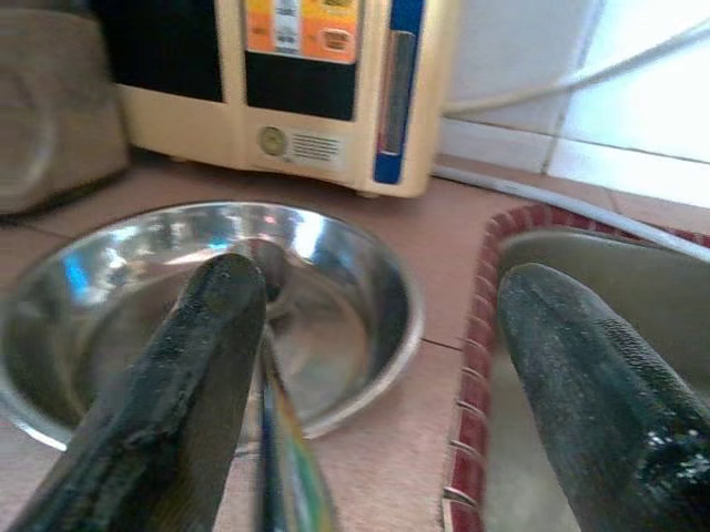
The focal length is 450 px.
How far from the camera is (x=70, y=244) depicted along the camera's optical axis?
19.6cm

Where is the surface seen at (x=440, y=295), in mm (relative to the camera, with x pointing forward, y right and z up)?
(253, 48, -17)

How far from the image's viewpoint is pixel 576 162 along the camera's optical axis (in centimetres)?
41.0

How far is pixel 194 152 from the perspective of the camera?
316mm

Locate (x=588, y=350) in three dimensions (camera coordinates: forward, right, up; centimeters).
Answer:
(6.9, 3.7, -1.3)

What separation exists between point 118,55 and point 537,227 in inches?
12.85

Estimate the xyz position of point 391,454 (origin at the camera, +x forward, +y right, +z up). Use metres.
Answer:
(0.166, 0.013, -0.071)

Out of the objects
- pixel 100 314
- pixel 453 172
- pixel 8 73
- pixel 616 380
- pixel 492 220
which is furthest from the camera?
pixel 453 172

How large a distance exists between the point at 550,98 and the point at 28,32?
14.91 inches

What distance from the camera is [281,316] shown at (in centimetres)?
21.7

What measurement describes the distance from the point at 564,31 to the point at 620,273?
0.204 m

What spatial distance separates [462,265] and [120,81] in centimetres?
26.2

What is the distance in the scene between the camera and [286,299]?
0.223 metres

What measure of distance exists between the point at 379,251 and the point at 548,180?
0.867 feet

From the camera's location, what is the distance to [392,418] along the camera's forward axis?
0.590 feet

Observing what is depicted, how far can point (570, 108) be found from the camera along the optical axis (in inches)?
15.31

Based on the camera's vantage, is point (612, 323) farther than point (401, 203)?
No

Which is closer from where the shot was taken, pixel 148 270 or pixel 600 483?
pixel 600 483

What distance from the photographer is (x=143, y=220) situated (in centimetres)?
21.9

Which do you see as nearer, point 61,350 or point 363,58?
point 61,350

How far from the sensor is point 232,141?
302 mm

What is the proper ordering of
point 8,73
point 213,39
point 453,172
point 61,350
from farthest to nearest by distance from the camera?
point 453,172 > point 213,39 > point 8,73 > point 61,350

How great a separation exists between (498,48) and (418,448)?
1.141ft
